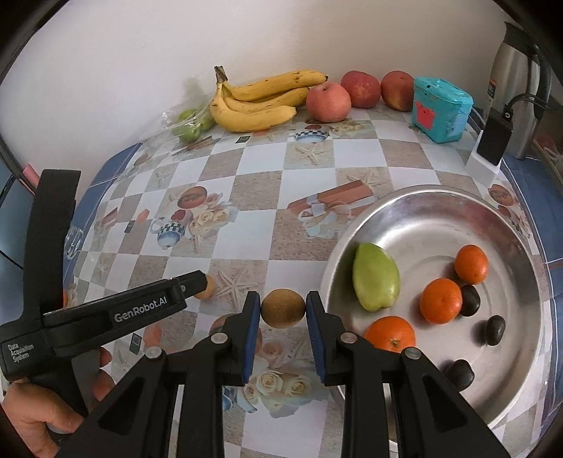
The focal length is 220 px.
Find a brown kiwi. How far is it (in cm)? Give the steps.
Location: (283, 307)
Opposite edges: (283, 288), (283, 328)
Span in the image = 328 - 288 = 40 px
True span: about 2.3 cm
Depth = focal length * true span / span in the image = 220 * 2.3 / 40 = 12.6 cm
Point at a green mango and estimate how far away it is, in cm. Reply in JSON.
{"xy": [375, 277], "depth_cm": 14.2}
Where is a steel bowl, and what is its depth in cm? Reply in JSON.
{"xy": [457, 208], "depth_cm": 16.1}
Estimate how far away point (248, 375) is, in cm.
6.9
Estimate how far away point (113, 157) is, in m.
0.551
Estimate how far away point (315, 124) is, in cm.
30.7
